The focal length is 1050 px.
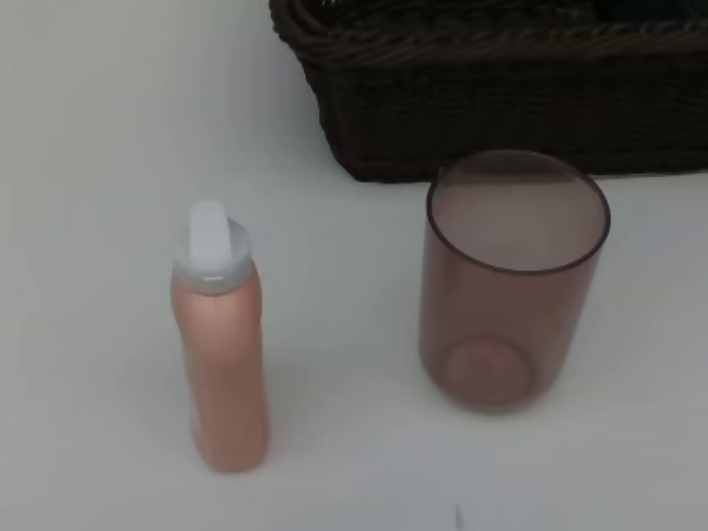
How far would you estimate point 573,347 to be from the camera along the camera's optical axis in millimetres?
486

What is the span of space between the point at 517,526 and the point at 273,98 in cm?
29.4

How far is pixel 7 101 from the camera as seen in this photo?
599 mm

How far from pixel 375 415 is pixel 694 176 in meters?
0.23

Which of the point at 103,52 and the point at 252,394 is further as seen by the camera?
the point at 103,52

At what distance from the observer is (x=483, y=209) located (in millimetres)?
439

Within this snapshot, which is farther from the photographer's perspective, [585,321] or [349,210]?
[349,210]

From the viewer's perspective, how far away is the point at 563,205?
42.6 centimetres

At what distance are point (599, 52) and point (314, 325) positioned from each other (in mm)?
175

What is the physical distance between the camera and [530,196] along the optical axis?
0.43 meters

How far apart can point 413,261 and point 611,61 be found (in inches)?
5.09

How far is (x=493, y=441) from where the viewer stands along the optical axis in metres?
0.45

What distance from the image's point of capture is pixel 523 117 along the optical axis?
517mm

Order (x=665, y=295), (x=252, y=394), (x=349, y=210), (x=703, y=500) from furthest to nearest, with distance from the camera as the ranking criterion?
1. (x=349, y=210)
2. (x=665, y=295)
3. (x=703, y=500)
4. (x=252, y=394)

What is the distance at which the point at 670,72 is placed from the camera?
1.621 feet

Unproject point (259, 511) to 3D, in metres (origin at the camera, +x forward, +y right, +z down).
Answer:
(0.424, -0.038, 0.100)

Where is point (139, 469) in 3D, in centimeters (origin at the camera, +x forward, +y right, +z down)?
(43.6, -8.9, 8.5)

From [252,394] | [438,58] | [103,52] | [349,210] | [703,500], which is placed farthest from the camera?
[103,52]

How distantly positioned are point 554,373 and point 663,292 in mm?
93

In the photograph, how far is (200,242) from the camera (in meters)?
0.37

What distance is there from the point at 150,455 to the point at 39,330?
9.0cm

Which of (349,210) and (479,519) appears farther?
(349,210)

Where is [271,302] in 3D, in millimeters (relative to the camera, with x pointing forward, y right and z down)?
(501, -39, 18)
